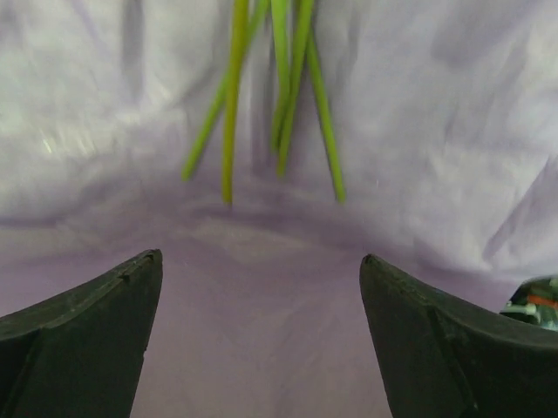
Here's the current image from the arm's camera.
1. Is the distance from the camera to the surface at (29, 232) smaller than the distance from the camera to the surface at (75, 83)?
nope
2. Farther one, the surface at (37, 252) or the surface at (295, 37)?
the surface at (37, 252)
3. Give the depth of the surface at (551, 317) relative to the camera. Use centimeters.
35.5 centimetres
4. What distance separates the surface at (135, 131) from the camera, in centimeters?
20.5 centimetres
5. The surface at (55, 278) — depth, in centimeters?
26.9 centimetres
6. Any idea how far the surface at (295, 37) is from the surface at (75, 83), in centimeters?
11.0 centimetres
